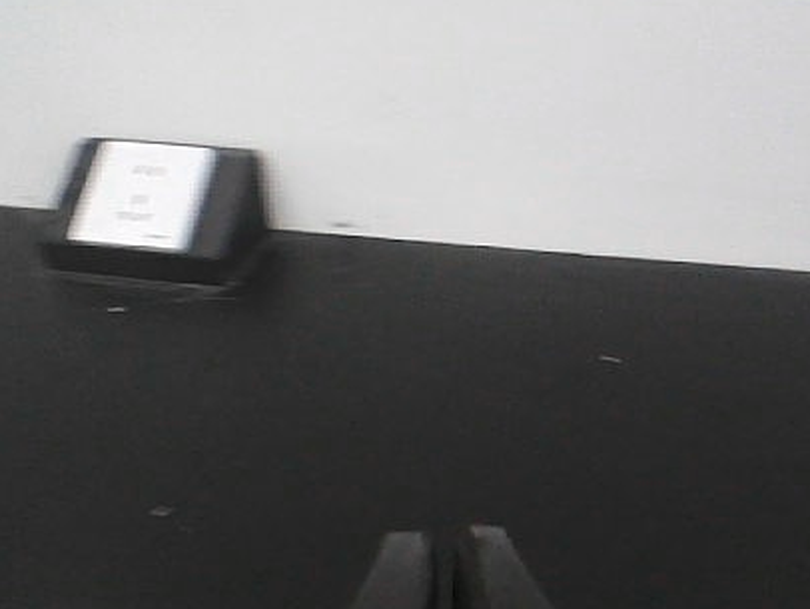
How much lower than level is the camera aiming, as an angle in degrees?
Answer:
33
